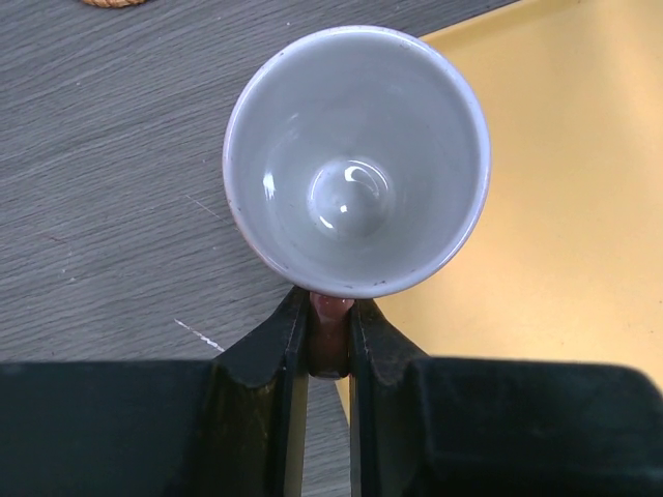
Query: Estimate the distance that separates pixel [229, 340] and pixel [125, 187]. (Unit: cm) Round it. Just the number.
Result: 9
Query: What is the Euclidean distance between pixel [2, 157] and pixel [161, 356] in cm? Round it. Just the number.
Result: 13
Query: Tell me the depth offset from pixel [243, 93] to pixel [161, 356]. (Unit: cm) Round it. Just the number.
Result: 10
